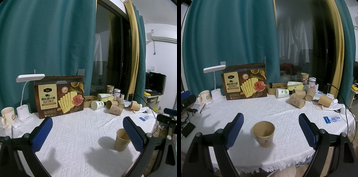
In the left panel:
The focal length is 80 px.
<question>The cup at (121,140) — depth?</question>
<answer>It's roughly 236 mm from the lens.</answer>
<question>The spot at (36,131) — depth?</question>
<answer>It's roughly 69 mm from the lens.</answer>
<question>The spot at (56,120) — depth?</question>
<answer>It's roughly 455 mm from the lens.</answer>
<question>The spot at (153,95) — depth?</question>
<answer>It's roughly 1129 mm from the lens.</answer>
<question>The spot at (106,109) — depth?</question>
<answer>It's roughly 637 mm from the lens.</answer>
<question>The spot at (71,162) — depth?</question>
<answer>It's roughly 202 mm from the lens.</answer>
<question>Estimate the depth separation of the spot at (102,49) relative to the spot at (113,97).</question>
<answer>Estimated 759 mm.</answer>
